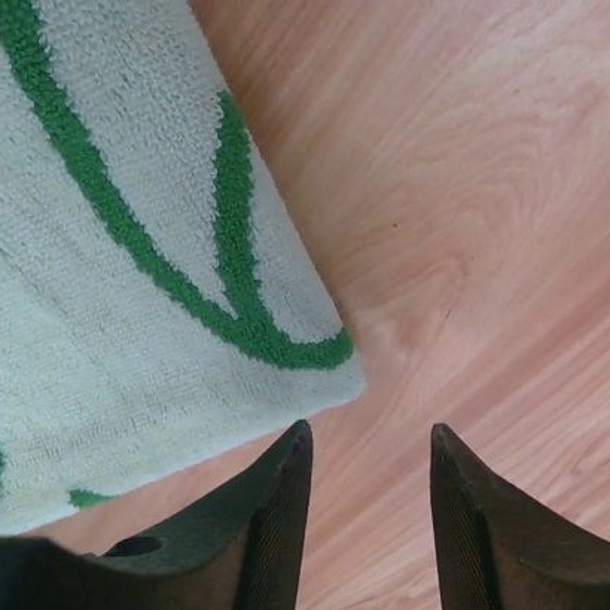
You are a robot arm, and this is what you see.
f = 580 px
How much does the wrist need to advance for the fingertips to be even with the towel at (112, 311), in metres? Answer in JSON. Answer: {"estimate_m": 0.016}
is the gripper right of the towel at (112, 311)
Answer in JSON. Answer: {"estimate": true}
